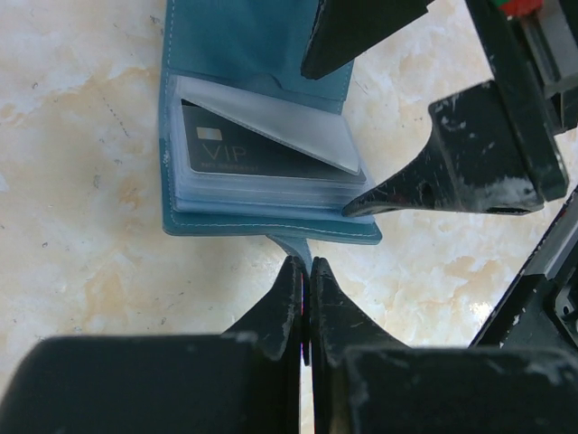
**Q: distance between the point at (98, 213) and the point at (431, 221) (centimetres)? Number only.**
19.9

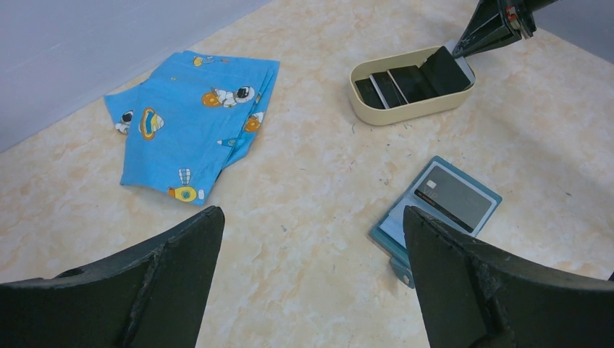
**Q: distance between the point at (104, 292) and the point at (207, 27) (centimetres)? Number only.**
62.9

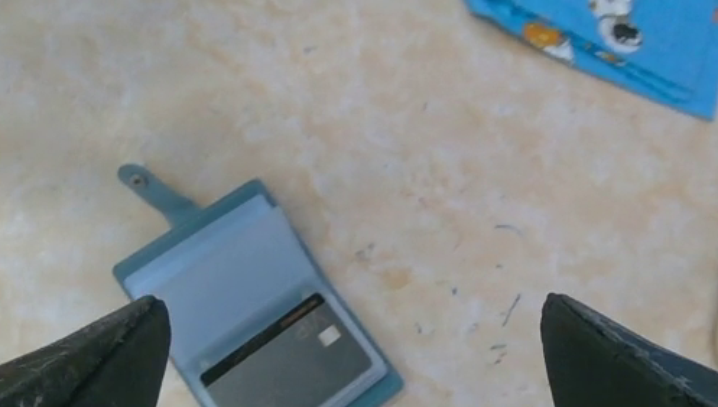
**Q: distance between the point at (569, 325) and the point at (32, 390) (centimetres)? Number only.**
10.1

